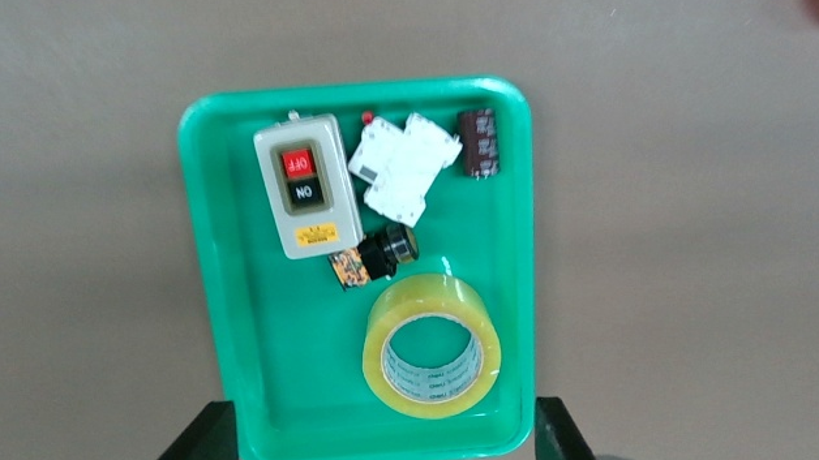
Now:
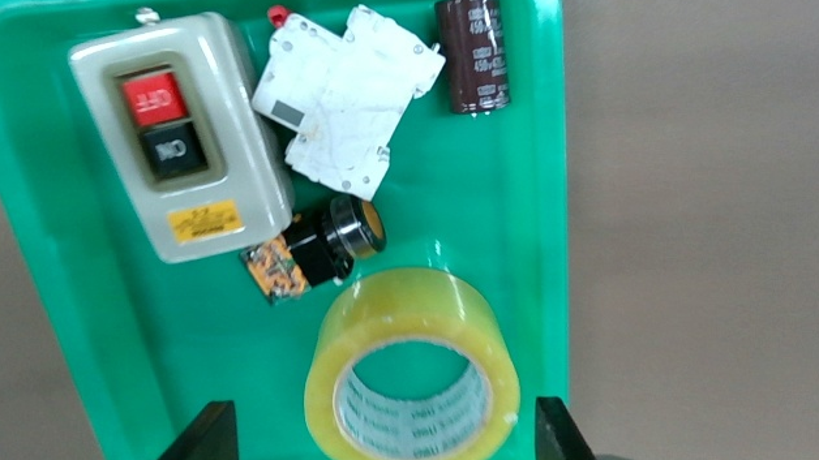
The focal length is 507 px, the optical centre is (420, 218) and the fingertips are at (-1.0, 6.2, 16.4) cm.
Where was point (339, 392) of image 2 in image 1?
[385, 349]
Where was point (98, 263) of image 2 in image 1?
[234, 259]
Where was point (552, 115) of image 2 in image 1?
[524, 180]
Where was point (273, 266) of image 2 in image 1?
[348, 266]
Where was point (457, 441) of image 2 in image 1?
[458, 389]
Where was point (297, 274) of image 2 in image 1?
[363, 272]
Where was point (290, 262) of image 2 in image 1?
[359, 264]
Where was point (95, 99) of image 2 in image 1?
[266, 162]
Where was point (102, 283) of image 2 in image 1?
[235, 272]
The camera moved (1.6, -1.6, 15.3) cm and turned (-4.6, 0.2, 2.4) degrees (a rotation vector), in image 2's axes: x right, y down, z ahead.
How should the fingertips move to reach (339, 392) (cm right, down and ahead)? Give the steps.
Match in image 1: (385, 349)
Lens distortion: small
Corrected for the turn = (385, 349) rotated by (4.6, -0.2, -2.4) degrees = (388, 308)
Disparity in y = 308 - 392 = -84 px
Pixels from centre = 308 - 218 = 90 px
Depth = (focal length · move down - pixels from centre · move ahead) / disparity = (507 · (-1.6) - 90 · 15.3) / (-84) = (-811.2 - 1377) / (-84) = -2188.2 / (-84) = 26.0 cm
Right of the camera = (x - centre x) · depth / focal length = (339 - 420) · 26.0 / 507 = -4.2 cm
Down from the camera = (y - centre y) · depth / focal length = (392 - 218) · 26.0 / 507 = 8.9 cm
From the fingertips = (right, down, depth) - fingertips = (-4.2, 8.9, 26.0) - (-1.0, 6.2, 16.4) = (-3.2, 2.7, 9.6) cm
If I closed now, would that point be between the fingertips? no
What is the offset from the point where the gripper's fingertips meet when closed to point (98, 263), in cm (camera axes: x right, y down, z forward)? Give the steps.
Match in image 1: (234, 259)
Lens distortion: small
Corrected for the turn = (234, 259) rotated by (4.6, -0.2, -2.4) degrees = (234, 226)
Disparity in x = 234 - 98 = 136 px
Pixels from centre = 234 - 420 = -186 px
Depth = (focal length · move right - pixels from centre · move ahead) / disparity = (507 · 1.6 - (-186) · 15.3) / 136 = (811.2 - (-2845.8)) / 136 = 3657 / 136 = 26.9 cm
Right of the camera ≈ -17.3 cm
Down from the camera ≈ 2.5 cm
From the fingertips = (right, down, depth) - fingertips = (-17.3, 2.5, 26.9) - (-1.0, 6.2, 16.4) = (-16.3, -3.7, 10.5) cm
If I closed now, would that point be between the fingertips? no
